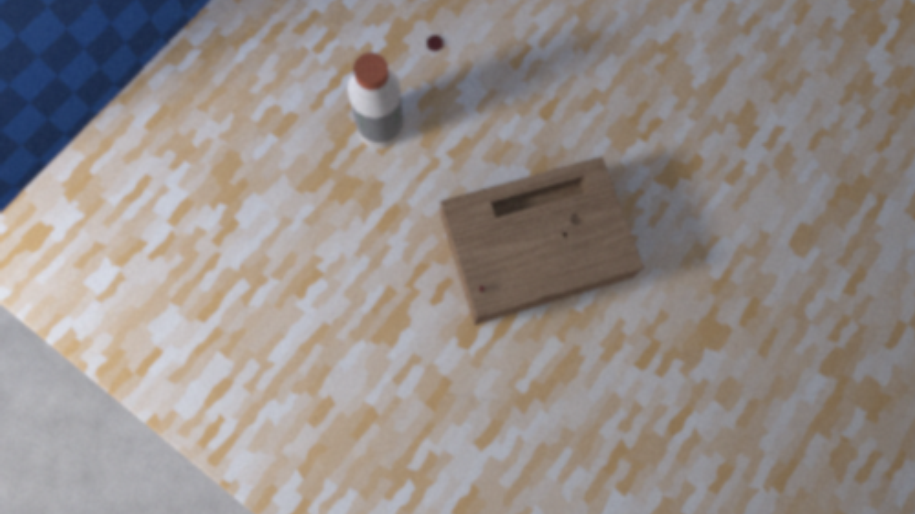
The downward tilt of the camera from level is 75°.
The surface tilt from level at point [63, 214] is 0°.
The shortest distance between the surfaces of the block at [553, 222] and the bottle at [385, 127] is 3 in.
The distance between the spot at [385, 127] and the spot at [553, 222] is 7 in.
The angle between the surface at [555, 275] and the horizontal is 0°.
